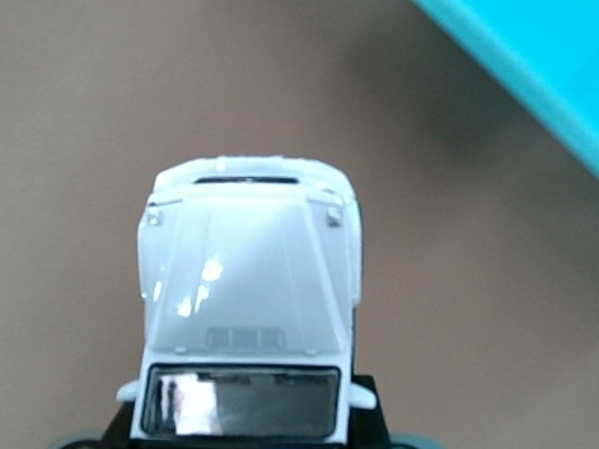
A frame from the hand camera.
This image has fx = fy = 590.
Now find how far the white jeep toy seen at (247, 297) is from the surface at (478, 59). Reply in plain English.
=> Looks like 0.254 m.
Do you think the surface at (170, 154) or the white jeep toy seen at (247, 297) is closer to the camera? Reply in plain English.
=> Going with the white jeep toy seen at (247, 297).
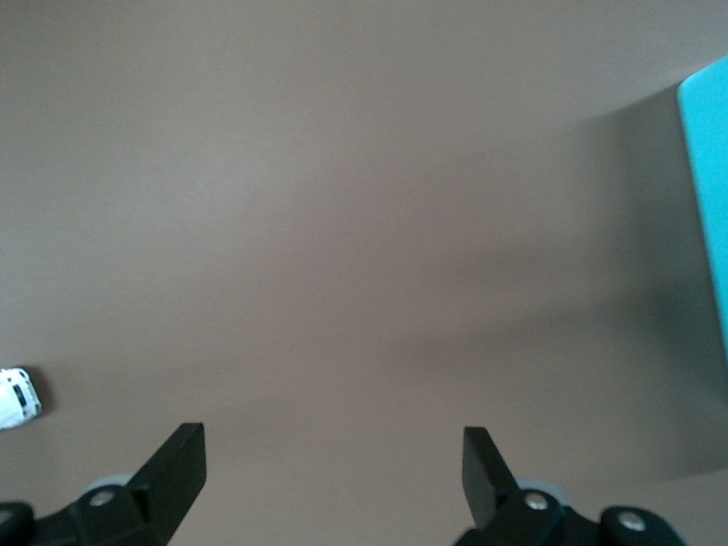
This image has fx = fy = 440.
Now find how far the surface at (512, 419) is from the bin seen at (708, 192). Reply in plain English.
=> Looks like 0.248 m.
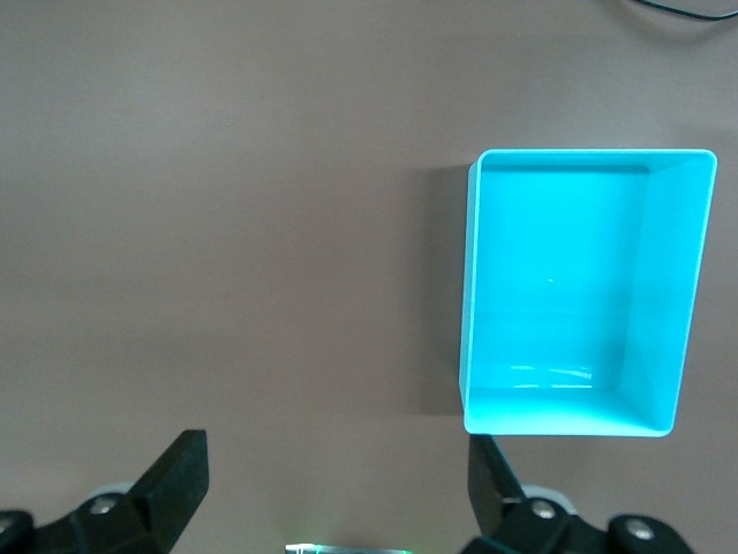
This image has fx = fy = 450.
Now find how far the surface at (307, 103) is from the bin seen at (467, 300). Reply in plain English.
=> Looks like 0.307 m.
